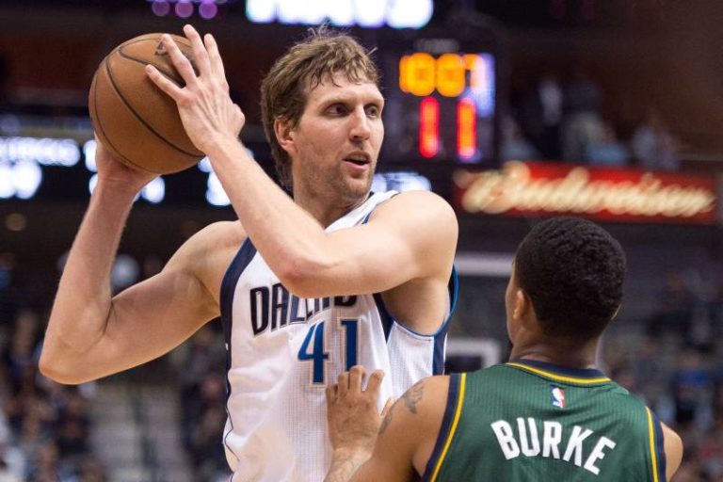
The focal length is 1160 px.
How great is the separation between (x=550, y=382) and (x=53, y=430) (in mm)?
9464

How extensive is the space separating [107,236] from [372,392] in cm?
102

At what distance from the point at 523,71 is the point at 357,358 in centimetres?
1596

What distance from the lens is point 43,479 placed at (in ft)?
33.2

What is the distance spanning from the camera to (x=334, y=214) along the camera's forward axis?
3211 mm

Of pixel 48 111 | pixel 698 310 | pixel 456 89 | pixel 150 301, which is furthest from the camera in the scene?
pixel 698 310

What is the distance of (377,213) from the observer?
297 cm

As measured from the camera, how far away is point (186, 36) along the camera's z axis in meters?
3.00

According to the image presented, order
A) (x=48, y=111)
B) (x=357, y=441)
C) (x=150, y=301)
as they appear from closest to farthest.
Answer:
(x=357, y=441)
(x=150, y=301)
(x=48, y=111)

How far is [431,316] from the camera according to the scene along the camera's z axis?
9.98 ft

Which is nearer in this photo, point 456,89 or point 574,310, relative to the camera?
point 574,310

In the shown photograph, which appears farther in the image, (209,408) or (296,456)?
(209,408)

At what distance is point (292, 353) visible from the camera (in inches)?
118

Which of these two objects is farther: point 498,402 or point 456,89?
point 456,89

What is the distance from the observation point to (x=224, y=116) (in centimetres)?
291

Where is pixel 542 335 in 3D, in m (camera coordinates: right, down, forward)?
(0.39, 0.20, 2.51)

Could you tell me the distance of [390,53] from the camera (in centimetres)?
903

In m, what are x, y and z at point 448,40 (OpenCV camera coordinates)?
(0.68, -1.57, 9.13)

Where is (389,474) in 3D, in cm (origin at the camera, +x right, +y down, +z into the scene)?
(6, 49, 243)

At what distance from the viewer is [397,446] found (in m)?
2.43

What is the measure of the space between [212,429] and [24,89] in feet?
28.4

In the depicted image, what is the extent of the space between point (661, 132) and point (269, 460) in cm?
1342

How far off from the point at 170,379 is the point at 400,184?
519 centimetres
